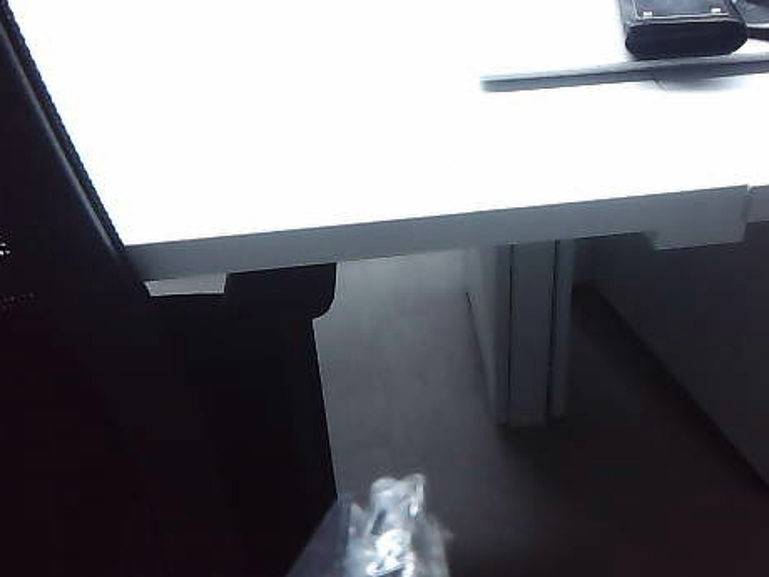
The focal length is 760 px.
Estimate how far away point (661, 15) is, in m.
0.566
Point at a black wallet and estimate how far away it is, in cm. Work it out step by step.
Location: (677, 10)
Endpoints: (620, 12), (731, 2)
Apparent size = √((731 − 620)² + (12 − 2)²) = 111 px
True size ≈ 8.3 cm
Distance from the camera = focal length × true size / apparent size = 760 × 8.3 / 111 = 56.8 cm
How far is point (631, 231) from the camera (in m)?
0.453
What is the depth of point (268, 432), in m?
0.583
